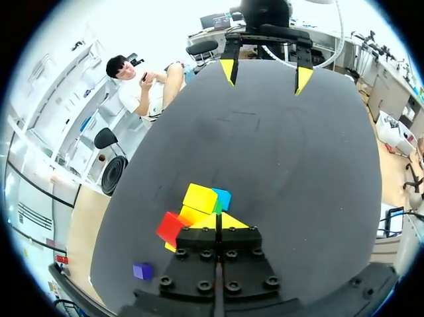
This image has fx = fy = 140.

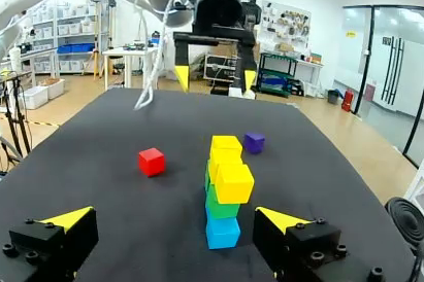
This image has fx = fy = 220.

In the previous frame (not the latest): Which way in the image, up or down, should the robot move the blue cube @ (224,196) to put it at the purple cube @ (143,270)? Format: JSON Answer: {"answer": "down"}
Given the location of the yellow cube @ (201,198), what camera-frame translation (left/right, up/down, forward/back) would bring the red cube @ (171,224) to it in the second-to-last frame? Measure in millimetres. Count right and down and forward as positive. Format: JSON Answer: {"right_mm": 28, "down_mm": -21, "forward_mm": 37}
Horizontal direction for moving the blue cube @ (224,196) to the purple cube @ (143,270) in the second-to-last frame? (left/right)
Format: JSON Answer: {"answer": "left"}
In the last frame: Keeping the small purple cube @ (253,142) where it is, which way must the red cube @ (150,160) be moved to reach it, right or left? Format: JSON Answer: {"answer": "right"}
